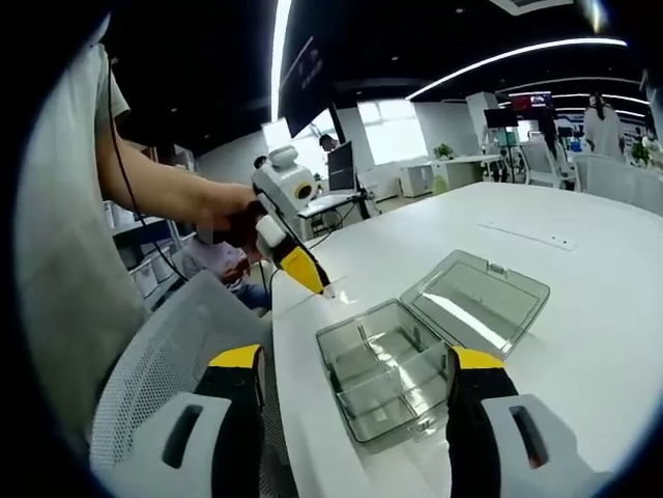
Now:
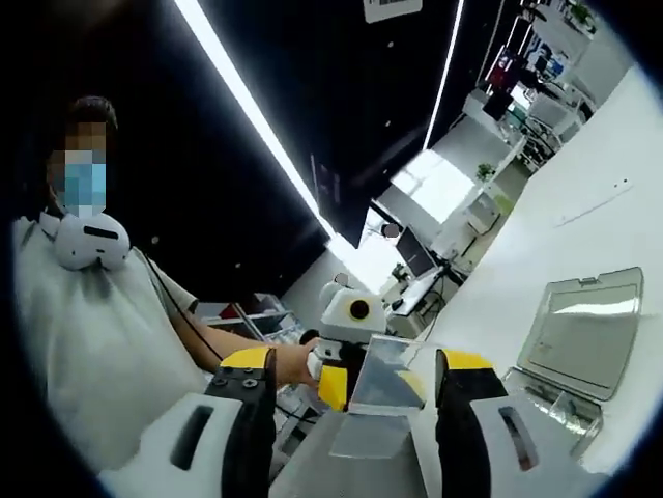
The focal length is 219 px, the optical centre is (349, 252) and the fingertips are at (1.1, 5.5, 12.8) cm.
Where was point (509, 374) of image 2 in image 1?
[390, 303]
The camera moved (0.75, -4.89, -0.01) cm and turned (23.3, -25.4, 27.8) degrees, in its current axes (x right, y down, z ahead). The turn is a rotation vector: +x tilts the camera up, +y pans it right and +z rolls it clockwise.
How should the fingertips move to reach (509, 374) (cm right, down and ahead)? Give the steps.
Match in image 1: (390, 303)
Lens distortion: too large to triangulate
Depth by eye ~ 18.7 cm
Right of the camera ~ 20.1 cm
Down from the camera ~ 15.3 cm
Offset = (right, down, depth) - fingertips = (20.1, 15.3, 18.7) - (1.1, 5.5, 12.8) = (19.0, 9.8, 5.9) cm
Is that point where the fingertips would close? no
